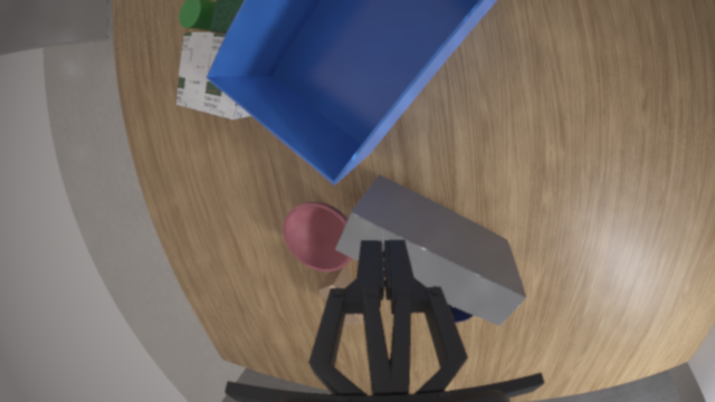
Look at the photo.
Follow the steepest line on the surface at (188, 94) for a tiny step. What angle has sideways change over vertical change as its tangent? about 90°
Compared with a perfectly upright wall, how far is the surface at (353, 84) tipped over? about 90°
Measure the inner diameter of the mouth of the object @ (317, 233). about 8.1 cm
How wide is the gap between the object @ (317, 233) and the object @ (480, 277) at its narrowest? about 1.3 cm
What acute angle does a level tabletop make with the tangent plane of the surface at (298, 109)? about 90°
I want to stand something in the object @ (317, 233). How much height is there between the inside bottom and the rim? about 3.5 cm
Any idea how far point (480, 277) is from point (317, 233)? about 21.1 cm
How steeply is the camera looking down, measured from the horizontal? about 63°
